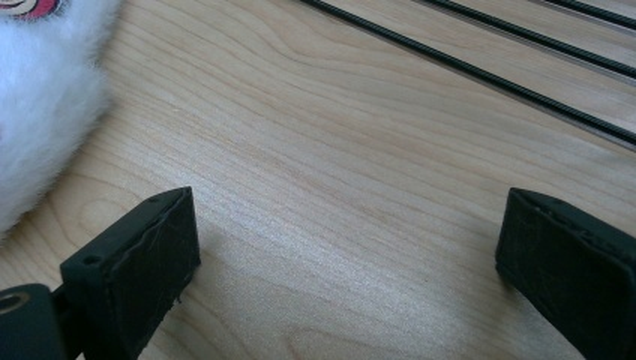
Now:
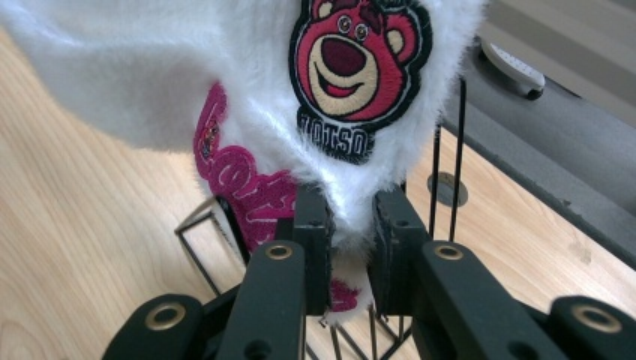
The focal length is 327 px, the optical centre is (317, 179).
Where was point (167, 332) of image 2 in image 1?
on the gripper
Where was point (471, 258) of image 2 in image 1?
on the gripper
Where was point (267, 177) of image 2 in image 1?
out of view
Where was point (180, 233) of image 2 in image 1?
out of view
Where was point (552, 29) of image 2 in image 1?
out of view
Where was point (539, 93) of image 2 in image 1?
out of view
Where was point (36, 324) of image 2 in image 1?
[107, 163]
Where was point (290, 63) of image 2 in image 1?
out of view
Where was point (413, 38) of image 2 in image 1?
out of view
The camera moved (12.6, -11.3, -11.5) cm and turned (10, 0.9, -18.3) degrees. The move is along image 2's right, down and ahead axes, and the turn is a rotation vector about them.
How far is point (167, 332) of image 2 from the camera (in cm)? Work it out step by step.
In image 1: it moves with the camera, so can't triangulate
Estimated depth ≈ 5.2 cm
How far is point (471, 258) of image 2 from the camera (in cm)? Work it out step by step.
In image 1: it moves with the camera, so can't triangulate
Estimated depth ≈ 6.9 cm
